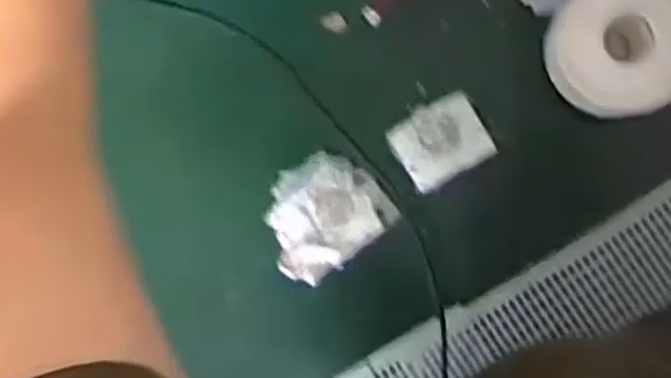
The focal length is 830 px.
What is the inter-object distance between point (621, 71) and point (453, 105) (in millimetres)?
98

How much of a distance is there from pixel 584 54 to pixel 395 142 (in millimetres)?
116

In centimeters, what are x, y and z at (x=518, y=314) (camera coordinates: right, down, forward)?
(9.5, 6.5, 42.6)

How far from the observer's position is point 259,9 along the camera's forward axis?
1.576 feet

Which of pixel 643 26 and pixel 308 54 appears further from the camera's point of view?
pixel 308 54

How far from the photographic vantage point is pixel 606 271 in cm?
41.7

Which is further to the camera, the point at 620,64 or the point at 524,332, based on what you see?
the point at 524,332

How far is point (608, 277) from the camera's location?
417 mm

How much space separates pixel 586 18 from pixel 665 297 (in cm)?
15.5

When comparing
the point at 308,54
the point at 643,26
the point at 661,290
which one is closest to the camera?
the point at 643,26

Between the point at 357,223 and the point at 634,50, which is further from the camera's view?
the point at 357,223

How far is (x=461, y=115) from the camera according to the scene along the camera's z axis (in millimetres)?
427

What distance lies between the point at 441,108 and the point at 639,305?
0.14m

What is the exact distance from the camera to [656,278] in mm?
412

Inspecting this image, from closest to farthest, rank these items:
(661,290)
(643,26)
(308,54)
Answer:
(643,26)
(661,290)
(308,54)

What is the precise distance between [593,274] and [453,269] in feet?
0.32

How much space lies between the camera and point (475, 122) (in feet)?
1.40

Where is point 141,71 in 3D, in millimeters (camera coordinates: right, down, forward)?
(-103, -64, 463)

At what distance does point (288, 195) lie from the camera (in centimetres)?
44.6

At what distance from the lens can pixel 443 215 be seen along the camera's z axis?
489 mm

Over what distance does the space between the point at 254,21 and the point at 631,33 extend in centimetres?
22.3

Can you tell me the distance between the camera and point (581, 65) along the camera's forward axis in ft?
1.18

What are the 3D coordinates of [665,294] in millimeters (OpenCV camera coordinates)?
(168, 54, 412)
